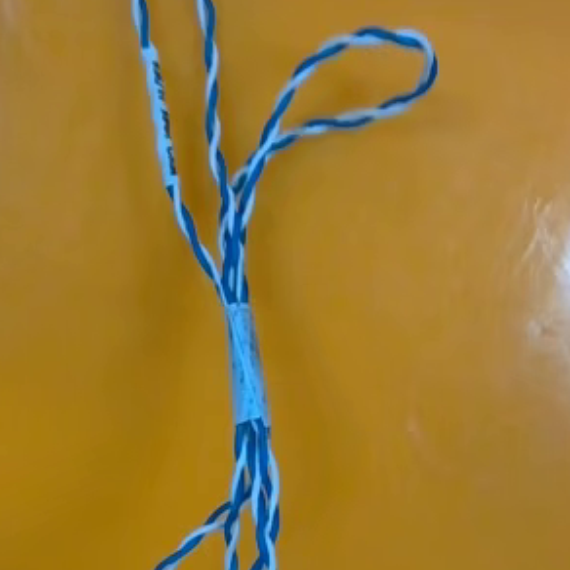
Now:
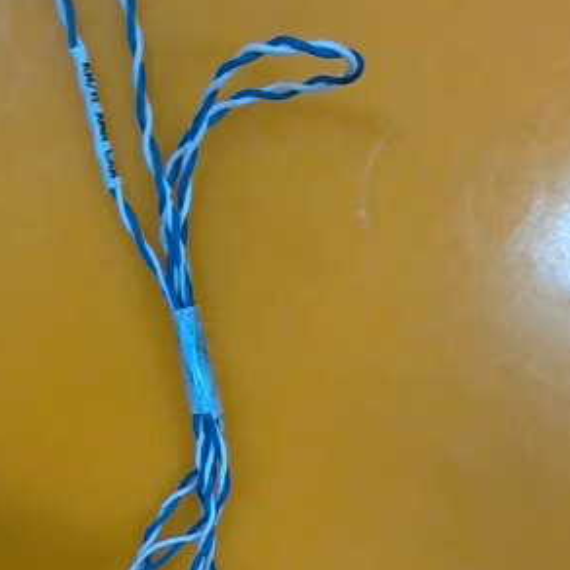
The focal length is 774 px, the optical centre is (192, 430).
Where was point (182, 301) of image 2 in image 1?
moved
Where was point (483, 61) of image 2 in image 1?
[504, 275]
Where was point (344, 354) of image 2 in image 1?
[412, 550]
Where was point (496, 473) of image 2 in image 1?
out of view
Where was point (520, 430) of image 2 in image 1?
out of view
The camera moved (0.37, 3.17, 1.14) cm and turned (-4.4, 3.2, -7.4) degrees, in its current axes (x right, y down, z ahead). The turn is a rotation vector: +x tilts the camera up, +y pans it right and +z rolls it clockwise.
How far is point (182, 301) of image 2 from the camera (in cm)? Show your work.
Same point in image 1: it moved, so can't triangulate
Depth ≈ 14.1 cm
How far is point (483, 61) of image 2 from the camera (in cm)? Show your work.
Same point in image 1: (504, 275)
Lens distortion: small
Without the rotation = (504, 275) rotated by (4.4, -3.2, 7.4) degrees = (480, 255)
Shift in y = 255 − 61 = 194 px
Pixels from centre = 255 − 430 = -175 px
Depth = (focal length × move down − pixels from centre × move ahead) / shift = (774 × 3.17 − (-175) × 1.14) / 194 = (2453.58 − (-199.5)) / 194 = 2653.08 / 194 = 13.7 cm
